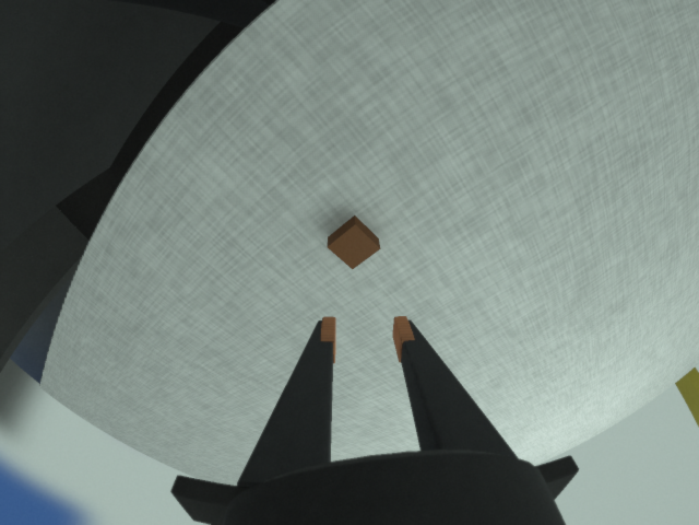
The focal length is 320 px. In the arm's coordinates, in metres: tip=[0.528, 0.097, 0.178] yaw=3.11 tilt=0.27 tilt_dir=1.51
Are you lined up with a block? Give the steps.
Block: at (353, 243)
Where the gripper would land: (356, 209)
Offset right in the picture ≈ -0.002 m
Offset up in the picture ≈ -0.021 m
Picture right, in the arm's axes = (cos(yaw), sin(yaw)) = (cos(3.11), sin(3.11)) = (-1.000, 0.032)
Picture up, in the arm's axes = (-sin(yaw), cos(yaw)) = (-0.032, -1.000)
Move = offset right × picture right + offset up × picture up = -0.002 × (-1.000, 0.032) + (-0.021) × (-0.032, -1.000) = (0.003, 0.021) m
Goal = tip + move = (0.528, 0.097) + (0.003, 0.021) = (0.531, 0.118) m
Distance to move = √(0.003² + 0.021²) = 0.021 m
Lined up (within 0.02 m)? 0.021 ≥ 0.02, so no
